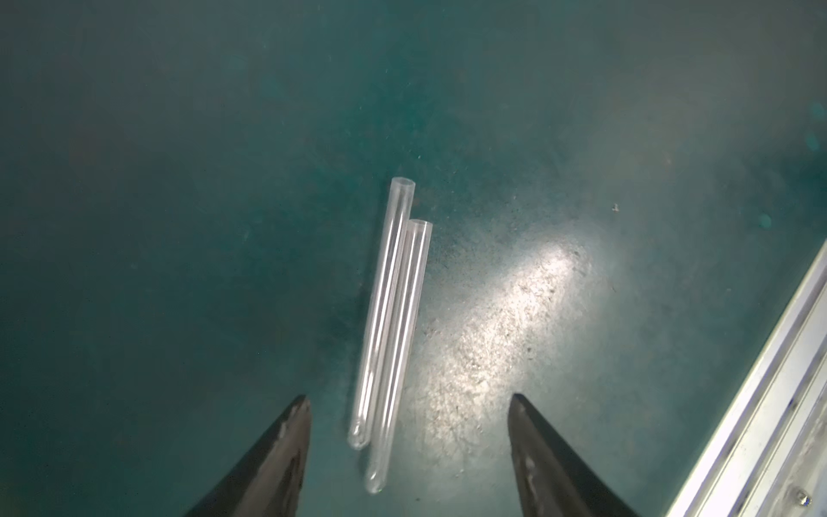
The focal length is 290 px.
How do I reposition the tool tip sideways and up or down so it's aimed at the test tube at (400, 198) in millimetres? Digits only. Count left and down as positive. 5, -32
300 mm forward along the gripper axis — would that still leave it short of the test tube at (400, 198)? Nope.
